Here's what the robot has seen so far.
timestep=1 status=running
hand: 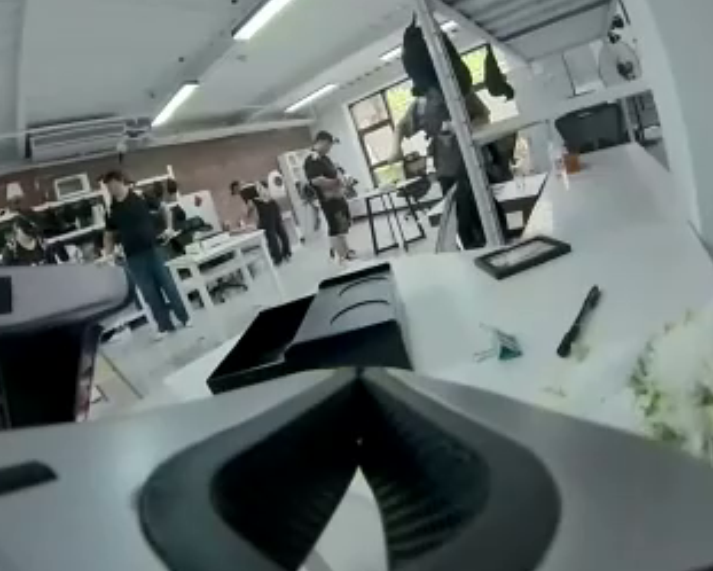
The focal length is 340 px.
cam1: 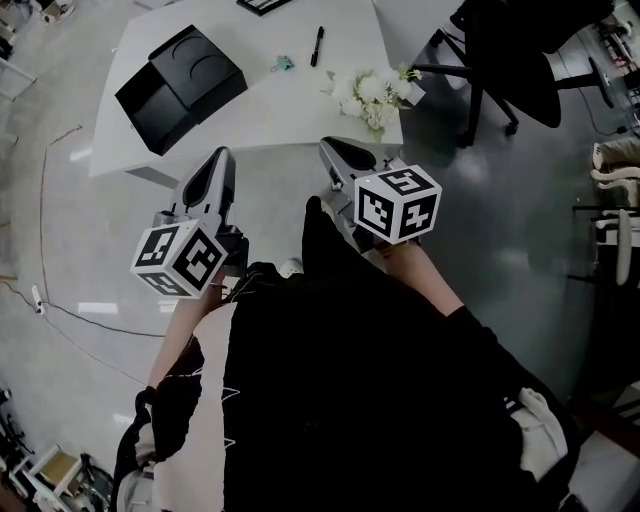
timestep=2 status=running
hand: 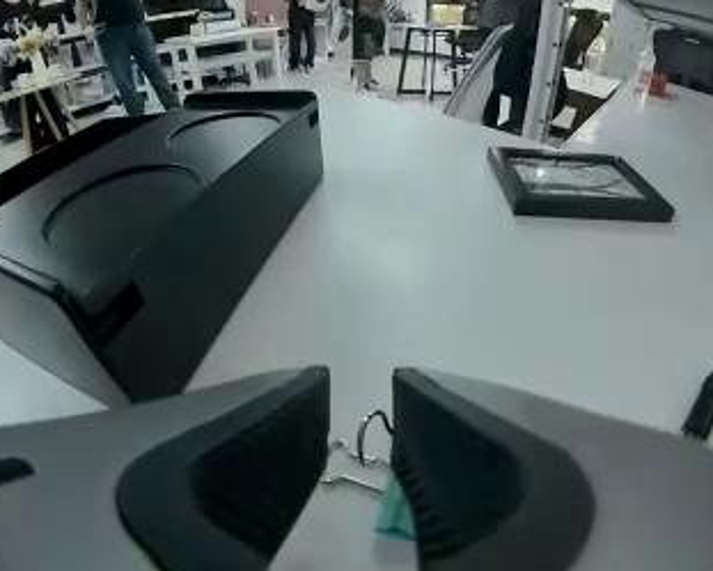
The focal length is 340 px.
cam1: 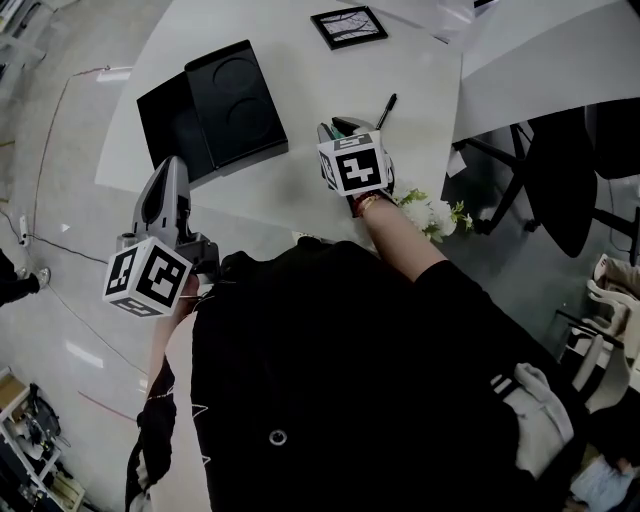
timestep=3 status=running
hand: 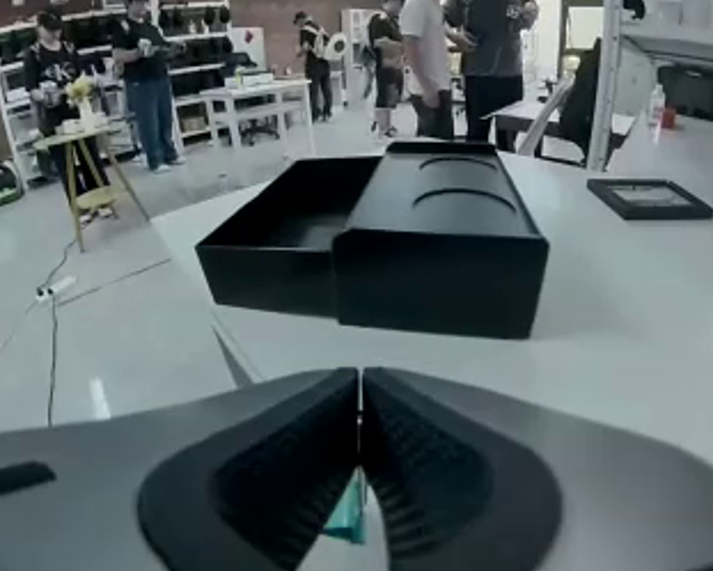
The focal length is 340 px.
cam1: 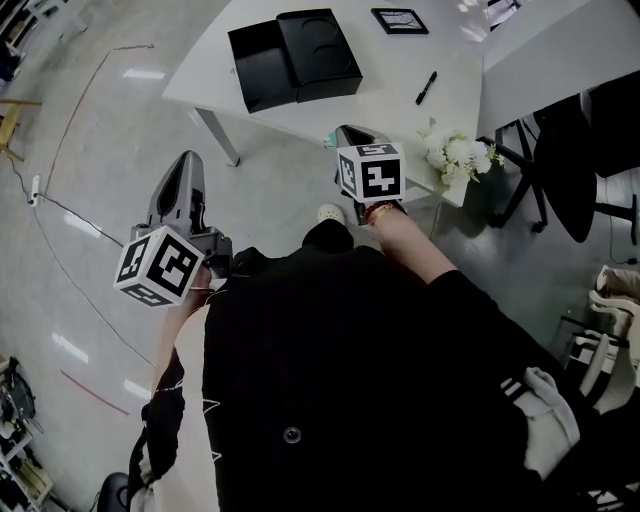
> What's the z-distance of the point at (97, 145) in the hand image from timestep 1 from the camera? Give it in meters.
3.90 m
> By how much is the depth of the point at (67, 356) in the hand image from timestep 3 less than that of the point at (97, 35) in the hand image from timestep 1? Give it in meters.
0.81 m
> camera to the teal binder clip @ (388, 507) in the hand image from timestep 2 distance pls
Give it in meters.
0.12 m
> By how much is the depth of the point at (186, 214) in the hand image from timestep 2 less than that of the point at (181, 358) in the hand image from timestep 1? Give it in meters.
2.71 m
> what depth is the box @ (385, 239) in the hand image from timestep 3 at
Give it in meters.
0.21 m
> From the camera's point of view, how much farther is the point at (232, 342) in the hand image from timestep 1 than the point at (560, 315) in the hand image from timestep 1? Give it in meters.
0.29 m
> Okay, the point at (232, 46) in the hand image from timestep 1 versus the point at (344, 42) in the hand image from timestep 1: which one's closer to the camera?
the point at (232, 46) in the hand image from timestep 1
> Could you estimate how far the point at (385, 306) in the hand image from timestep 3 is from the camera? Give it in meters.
0.24 m
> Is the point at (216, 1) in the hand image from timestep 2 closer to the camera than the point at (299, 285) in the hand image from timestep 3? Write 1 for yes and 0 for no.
0
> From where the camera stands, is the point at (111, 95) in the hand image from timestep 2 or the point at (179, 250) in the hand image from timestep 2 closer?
the point at (179, 250) in the hand image from timestep 2
